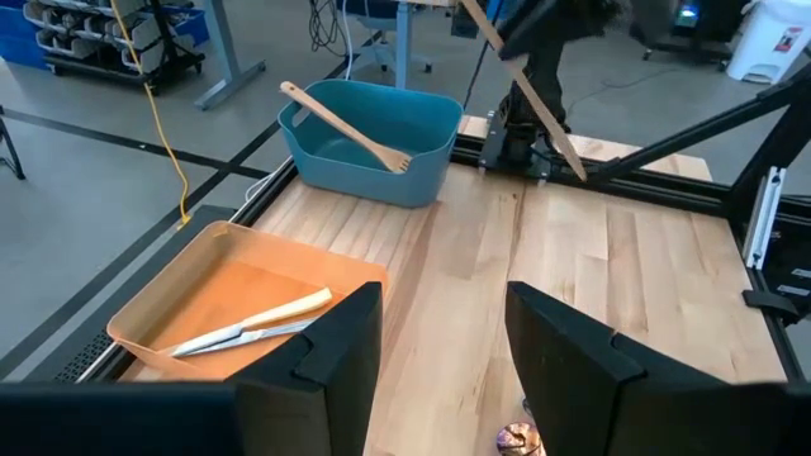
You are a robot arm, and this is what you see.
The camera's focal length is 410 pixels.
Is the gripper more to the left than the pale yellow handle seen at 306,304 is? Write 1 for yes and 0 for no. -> 0
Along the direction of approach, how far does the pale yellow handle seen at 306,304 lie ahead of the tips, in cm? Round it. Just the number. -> 35
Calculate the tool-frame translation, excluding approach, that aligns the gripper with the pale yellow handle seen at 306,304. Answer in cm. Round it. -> left: 14 and down: 20
